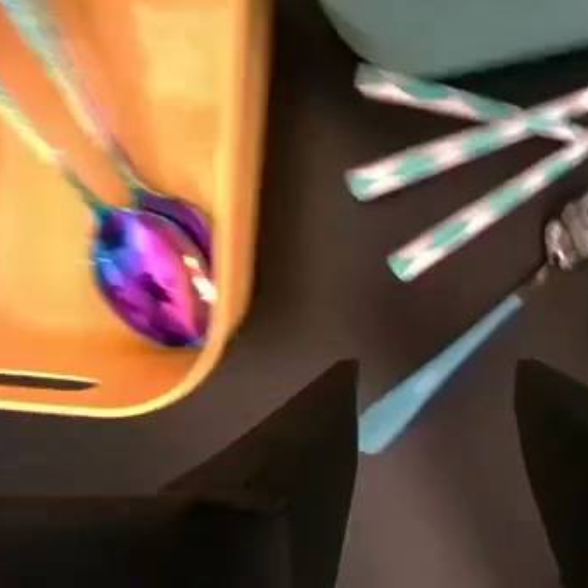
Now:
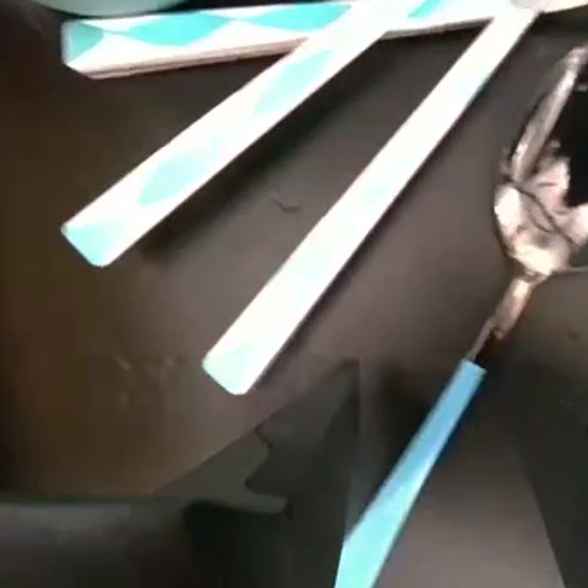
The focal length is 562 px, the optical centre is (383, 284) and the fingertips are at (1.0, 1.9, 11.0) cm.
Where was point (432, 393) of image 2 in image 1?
[491, 305]
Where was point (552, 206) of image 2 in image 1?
[575, 237]
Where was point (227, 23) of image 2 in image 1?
[450, 95]
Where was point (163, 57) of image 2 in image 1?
[411, 101]
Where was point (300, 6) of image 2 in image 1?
[491, 100]
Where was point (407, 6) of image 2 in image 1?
[541, 121]
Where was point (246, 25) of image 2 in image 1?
[460, 100]
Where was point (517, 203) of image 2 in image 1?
[560, 230]
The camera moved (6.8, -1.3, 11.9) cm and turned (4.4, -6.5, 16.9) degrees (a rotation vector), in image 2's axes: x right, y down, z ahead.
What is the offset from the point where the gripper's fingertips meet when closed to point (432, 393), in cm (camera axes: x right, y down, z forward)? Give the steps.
Match in image 1: (491, 305)
Lens distortion: small
With the camera's turn undone = (491, 305) rotated by (-4.4, 6.5, -16.9) degrees = (566, 306)
Parallax in x = 566 - 432 = 134 px
Pixels from centre = 566 - 383 = 183 px
Depth = (focal length * move right - pixels from centre * move ahead) / parallax = (562 * 6.8 - 183 * 11.9) / 134 = (3821.6 - 2177.7) / 134 = 1643.9 / 134 = 12.3 cm
Right of the camera = (x - centre x) * depth / focal length = (432 - 383) * 12.3 / 562 = 1.1 cm
Down from the camera = (y - centre y) * depth / focal length = (393 - 284) * 12.3 / 562 = 2.4 cm
Offset = (right, down, depth) - fingertips = (1.1, 2.4, 12.3) - (1.0, 1.9, 11.0) = (0.1, 0.5, 1.3) cm
Would the fingertips close on that exact spot? maybe
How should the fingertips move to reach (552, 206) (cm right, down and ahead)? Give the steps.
Match in image 1: (575, 237)
Lens distortion: small
With the camera's turn undone = (575, 237) rotated by (-4.4, 6.5, -16.9) degrees = (630, 213)
Parallax in x = 630 - 552 = 78 px
Pixels from centre = 630 - 383 = 247 px
Depth = (focal length * move right - pixels from centre * move ahead) / parallax = (562 * 6.8 - 247 * 11.9) / 78 = (3821.6 - 2939.3) / 78 = 882.3 / 78 = 11.3 cm
Right of the camera = (x - centre x) * depth / focal length = (552 - 383) * 11.3 / 562 = 3.4 cm
Down from the camera = (y - centre y) * depth / focal length = (206 - 284) * 11.3 / 562 = -1.6 cm
Offset = (right, down, depth) - fingertips = (3.4, -1.6, 11.3) - (1.0, 1.9, 11.0) = (2.4, -3.5, 0.3) cm
Would the fingertips close on that exact spot? no
